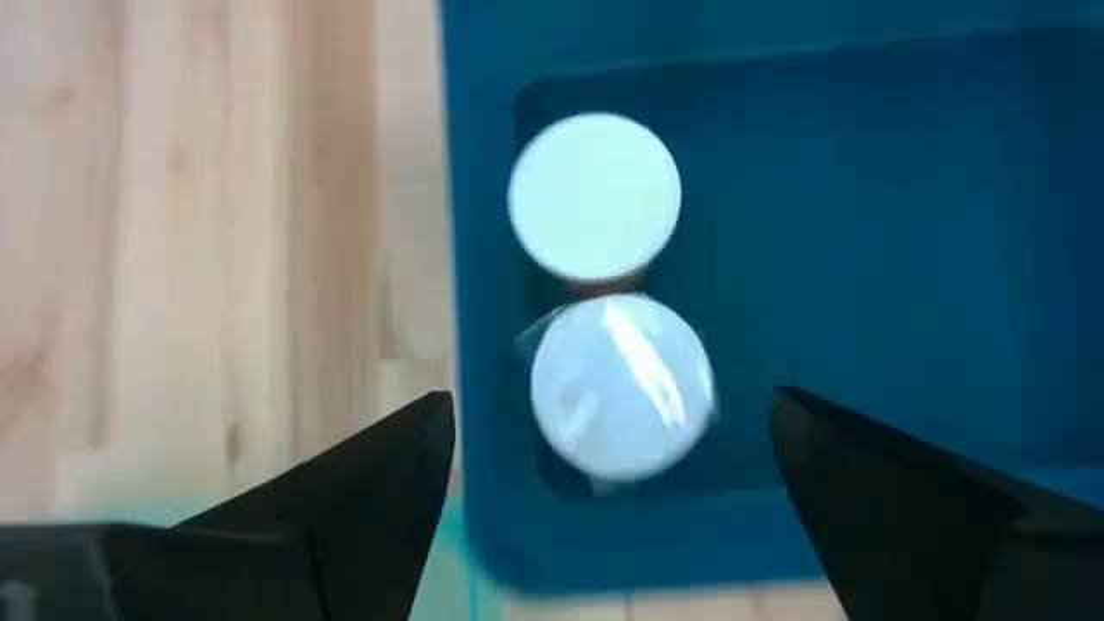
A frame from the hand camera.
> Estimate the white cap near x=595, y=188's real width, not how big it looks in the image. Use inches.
1.8
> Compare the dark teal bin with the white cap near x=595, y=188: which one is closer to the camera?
white cap
